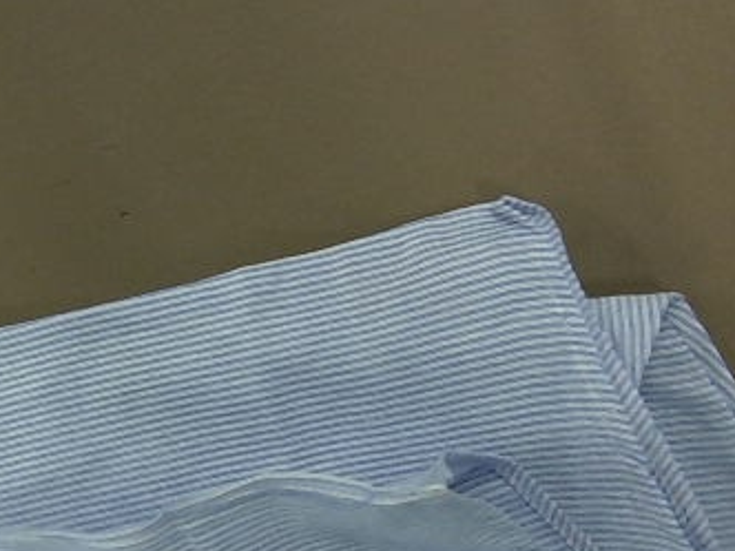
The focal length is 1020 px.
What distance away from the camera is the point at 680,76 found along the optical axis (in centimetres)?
29.1

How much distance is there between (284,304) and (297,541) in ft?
0.229

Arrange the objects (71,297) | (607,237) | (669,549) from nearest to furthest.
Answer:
1. (669,549)
2. (607,237)
3. (71,297)

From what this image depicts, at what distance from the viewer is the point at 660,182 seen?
29.2 centimetres

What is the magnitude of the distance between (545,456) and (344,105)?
0.377 ft

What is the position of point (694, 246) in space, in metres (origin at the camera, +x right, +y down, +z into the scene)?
(0.088, -0.007, 0.291)

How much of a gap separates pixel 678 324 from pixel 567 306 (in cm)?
3.1

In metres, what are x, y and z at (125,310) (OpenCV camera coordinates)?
(-0.074, 0.011, 0.307)

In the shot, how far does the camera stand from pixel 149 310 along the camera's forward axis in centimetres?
30.6

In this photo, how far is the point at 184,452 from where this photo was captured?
0.995 feet

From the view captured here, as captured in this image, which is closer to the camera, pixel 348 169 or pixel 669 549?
pixel 669 549

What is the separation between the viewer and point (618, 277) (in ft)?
0.966

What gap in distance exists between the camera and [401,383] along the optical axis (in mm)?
291

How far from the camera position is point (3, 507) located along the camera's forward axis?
31.0 cm

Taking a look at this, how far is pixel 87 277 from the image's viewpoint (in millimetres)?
316

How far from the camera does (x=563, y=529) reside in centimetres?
28.2

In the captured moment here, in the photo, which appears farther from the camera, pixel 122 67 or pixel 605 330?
pixel 122 67

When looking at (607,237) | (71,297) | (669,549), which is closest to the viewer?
(669,549)

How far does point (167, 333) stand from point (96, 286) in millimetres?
30

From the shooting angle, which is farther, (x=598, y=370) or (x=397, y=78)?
(x=397, y=78)

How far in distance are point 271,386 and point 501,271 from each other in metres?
0.073

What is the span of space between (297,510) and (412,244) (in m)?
0.084

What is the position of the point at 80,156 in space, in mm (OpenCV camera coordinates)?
(-89, -37, 315)
